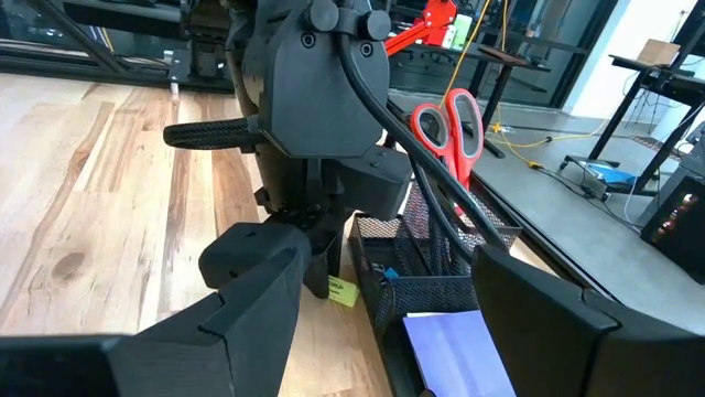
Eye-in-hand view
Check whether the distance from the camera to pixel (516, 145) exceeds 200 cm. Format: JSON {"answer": true}
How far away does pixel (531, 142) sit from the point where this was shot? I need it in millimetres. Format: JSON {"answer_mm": 3677}
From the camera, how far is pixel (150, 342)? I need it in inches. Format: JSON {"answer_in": 1.6}
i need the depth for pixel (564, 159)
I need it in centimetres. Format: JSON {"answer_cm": 337.6}
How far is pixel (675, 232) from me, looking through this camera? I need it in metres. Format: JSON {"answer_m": 2.333}
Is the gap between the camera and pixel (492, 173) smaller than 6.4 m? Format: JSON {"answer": true}
